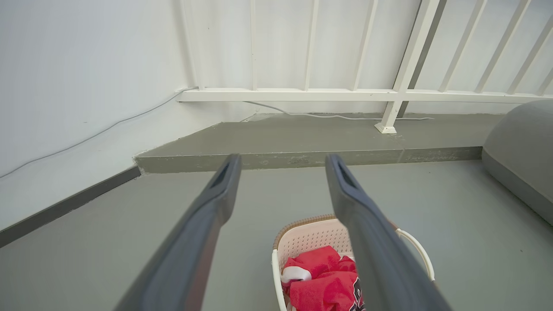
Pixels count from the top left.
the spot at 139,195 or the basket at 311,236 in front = The basket at 311,236
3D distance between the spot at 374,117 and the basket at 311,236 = 81.3 cm
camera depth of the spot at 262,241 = 58.7 cm
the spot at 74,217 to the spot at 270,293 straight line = 64.5 cm
